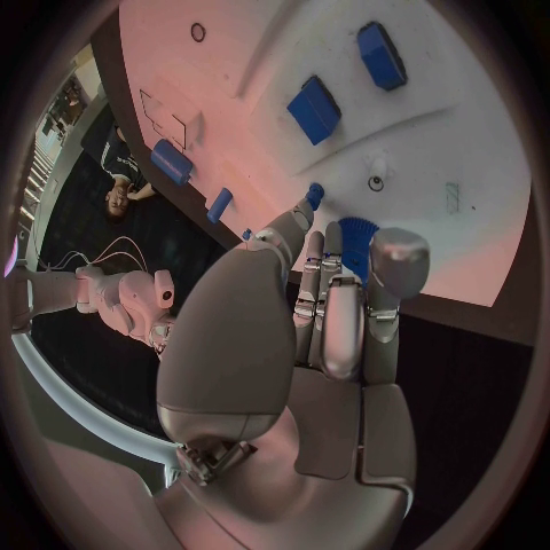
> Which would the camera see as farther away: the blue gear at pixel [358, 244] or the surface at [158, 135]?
Probably the surface at [158, 135].
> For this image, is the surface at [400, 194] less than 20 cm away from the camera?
Yes
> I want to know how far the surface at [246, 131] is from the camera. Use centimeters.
Maybe 10.6 cm.
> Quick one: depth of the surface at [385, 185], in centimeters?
Maybe 8.1 cm.
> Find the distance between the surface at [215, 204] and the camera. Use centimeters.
Close to 17.2 cm.
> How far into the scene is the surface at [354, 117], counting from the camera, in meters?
Its depth is about 0.056 m.
